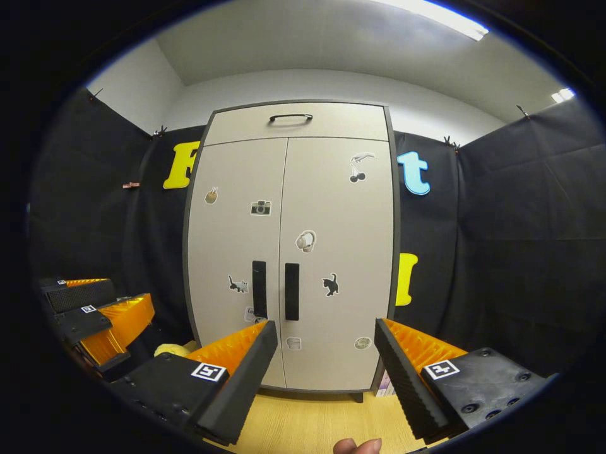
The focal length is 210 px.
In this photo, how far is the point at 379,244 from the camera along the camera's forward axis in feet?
1.360

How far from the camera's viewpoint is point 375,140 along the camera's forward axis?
449mm

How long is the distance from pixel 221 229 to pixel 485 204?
3.733ft

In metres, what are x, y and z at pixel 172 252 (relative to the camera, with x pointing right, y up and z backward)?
(-0.682, -0.143, -0.893)

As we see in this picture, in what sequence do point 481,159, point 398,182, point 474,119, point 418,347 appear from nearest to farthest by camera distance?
point 418,347 → point 398,182 → point 481,159 → point 474,119

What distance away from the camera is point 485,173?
703 millimetres

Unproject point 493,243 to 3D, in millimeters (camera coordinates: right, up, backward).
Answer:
(898, -84, -647)

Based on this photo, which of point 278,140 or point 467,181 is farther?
point 467,181

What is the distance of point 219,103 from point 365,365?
1821 millimetres

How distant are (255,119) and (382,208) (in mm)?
449

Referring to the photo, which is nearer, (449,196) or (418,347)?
(418,347)

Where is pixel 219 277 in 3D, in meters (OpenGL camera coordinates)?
(-0.210, -0.138, -0.460)

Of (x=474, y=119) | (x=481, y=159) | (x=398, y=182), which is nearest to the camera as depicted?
(x=398, y=182)

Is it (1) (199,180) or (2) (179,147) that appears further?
(2) (179,147)

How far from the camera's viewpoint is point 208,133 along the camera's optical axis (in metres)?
0.515

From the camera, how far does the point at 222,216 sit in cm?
47.2

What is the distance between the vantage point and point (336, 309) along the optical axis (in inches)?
16.40

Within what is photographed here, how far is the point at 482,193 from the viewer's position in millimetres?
723

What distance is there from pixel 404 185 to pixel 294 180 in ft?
2.213

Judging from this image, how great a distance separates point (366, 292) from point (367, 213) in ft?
0.652

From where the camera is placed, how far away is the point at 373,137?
0.449m

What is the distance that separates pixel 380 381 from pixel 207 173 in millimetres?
856

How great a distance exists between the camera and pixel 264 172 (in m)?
0.471
